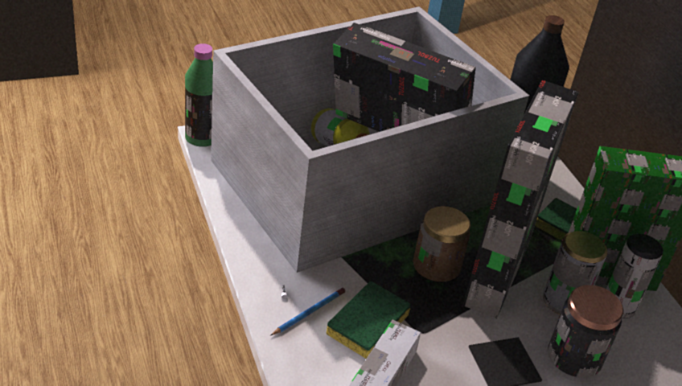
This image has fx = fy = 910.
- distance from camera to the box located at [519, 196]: 4.0 ft
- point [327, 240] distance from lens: 4.5 ft
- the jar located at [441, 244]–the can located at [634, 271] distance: 0.9 ft
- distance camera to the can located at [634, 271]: 4.3 ft
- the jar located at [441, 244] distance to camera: 4.4 ft
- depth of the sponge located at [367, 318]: 4.3 ft
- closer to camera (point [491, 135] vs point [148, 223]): point [491, 135]
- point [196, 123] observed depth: 5.2 ft
